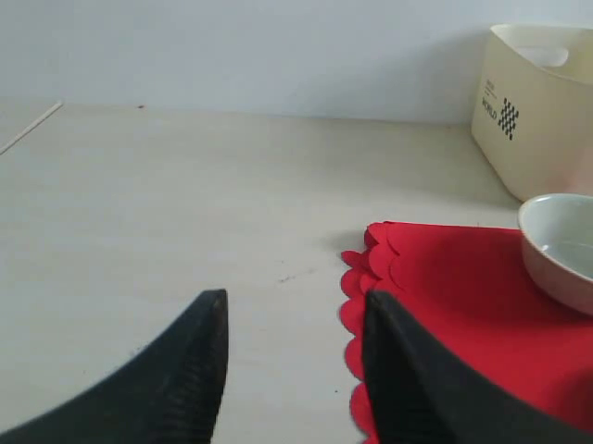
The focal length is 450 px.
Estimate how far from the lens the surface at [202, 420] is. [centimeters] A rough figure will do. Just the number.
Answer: 9
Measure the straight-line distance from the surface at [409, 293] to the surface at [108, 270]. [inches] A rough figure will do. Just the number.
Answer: 8
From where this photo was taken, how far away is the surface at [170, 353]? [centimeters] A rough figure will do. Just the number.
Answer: 8
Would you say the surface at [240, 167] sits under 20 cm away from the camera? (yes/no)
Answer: no
